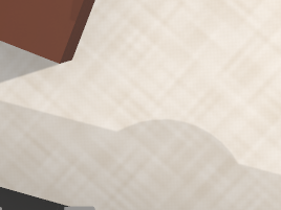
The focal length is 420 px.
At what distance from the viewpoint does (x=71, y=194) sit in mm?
229

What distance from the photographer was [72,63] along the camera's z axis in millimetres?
219

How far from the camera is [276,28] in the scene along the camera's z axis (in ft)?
0.73

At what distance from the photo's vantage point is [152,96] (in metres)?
0.22

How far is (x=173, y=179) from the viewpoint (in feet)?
0.76

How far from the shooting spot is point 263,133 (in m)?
0.23
